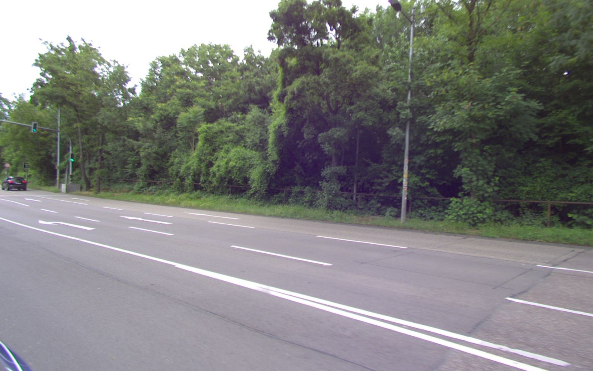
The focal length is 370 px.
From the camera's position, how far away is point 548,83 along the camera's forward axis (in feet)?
40.4

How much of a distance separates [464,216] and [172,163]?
23.2 m

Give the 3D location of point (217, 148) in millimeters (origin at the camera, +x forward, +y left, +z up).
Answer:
(25166, 5267, 2400)

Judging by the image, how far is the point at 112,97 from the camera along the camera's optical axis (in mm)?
32599

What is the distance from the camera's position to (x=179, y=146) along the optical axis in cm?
3044

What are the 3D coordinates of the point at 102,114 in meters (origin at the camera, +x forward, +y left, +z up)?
(34.20, 17.41, 6.18)

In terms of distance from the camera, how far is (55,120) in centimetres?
4853

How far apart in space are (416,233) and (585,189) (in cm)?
520

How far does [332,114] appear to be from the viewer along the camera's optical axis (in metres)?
18.2

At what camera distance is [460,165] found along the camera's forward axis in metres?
12.8

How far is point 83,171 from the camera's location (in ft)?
158

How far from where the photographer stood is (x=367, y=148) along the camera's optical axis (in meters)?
17.8

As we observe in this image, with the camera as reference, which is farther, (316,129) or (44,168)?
(44,168)

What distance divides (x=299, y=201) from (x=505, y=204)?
10231 mm

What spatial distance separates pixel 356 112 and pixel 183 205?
13214 millimetres

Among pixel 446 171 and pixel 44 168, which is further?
pixel 44 168

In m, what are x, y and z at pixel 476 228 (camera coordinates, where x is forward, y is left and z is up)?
(12.12, -5.95, -1.37)

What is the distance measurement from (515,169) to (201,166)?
64.1ft

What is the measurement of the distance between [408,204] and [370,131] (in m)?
4.00

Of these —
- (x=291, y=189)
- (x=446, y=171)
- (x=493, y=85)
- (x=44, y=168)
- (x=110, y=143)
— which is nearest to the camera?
(x=493, y=85)

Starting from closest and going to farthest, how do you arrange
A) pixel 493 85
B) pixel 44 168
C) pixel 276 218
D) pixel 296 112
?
pixel 493 85 → pixel 276 218 → pixel 296 112 → pixel 44 168

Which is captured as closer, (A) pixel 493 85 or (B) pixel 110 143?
(A) pixel 493 85

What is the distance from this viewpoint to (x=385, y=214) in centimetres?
1575
